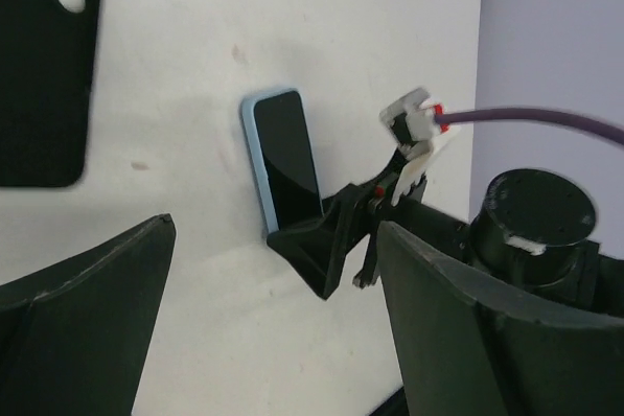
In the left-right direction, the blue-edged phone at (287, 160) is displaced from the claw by 3mm right.
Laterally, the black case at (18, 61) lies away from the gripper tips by 145mm left.
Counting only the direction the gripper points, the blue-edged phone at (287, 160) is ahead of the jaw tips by 177mm.
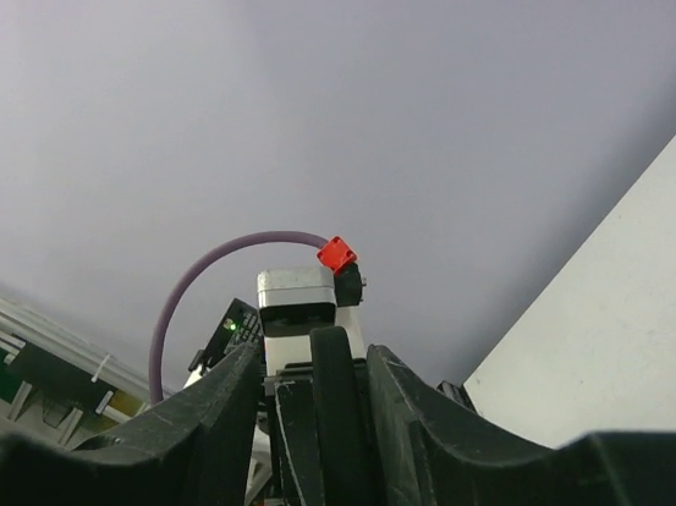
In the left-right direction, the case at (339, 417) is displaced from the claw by 7mm right.
